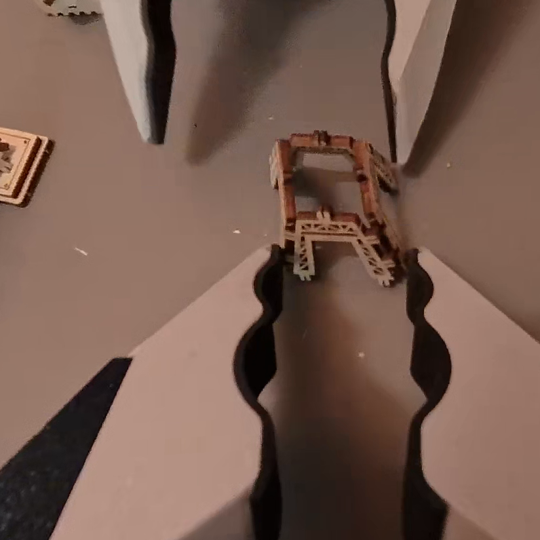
Between the surface at (512, 238) and the surface at (528, 505), the one that lies farther from the camera is the surface at (512, 238).
The distance from the camera to the surface at (19, 65) comes out to 8.3in.
Subtracting the depth of the surface at (495, 316) from that of the surface at (69, 154) gives 3.6in.
In camera coordinates, the surface at (256, 423) has a depth of 3.2in.
From the surface at (512, 238) to the surface at (256, 423) it is 4.0in.
The Euclidean distance from the surface at (528, 505) to the surface at (443, 303) measures 1.9in.
